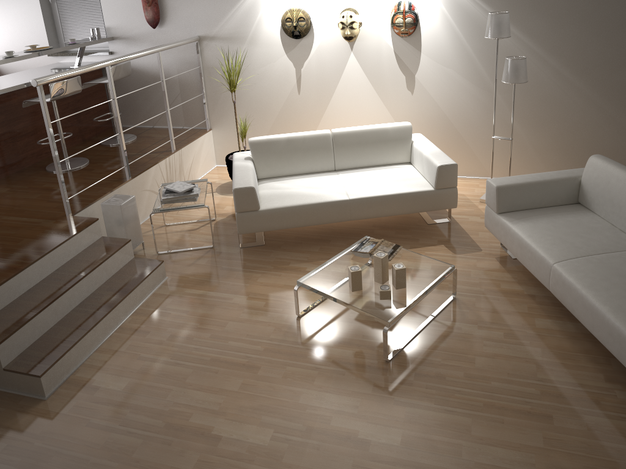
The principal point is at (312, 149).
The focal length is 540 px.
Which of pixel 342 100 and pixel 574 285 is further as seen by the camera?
pixel 342 100

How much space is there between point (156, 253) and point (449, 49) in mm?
3203

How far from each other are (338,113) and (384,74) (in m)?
0.64

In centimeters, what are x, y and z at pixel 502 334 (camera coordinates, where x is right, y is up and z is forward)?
(111, -108, 312)

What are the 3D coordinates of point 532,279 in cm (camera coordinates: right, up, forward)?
(149, -89, 364)

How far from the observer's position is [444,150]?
5.39 m

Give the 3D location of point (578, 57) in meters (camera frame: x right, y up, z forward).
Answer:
(2.36, 0.82, 4.76)

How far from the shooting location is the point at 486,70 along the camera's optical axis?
5028mm

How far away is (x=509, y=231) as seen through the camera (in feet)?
11.8

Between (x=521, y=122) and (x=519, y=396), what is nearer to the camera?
(x=519, y=396)

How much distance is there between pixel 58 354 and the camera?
298 centimetres

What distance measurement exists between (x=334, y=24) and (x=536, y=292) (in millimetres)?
3096

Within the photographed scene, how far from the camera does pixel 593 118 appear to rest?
16.0 ft

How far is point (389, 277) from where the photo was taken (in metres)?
3.32

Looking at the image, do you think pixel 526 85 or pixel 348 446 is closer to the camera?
pixel 348 446

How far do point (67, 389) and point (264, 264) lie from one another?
1.55 m

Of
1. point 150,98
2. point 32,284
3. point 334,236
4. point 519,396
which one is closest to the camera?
point 519,396

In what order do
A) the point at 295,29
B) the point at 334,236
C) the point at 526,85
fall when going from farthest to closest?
the point at 295,29 → the point at 526,85 → the point at 334,236

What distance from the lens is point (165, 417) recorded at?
2.69m

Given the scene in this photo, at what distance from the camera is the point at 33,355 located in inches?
118

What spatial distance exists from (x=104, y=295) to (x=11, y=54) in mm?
2641

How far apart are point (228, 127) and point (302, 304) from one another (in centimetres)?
294

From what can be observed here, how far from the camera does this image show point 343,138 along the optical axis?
4706 millimetres
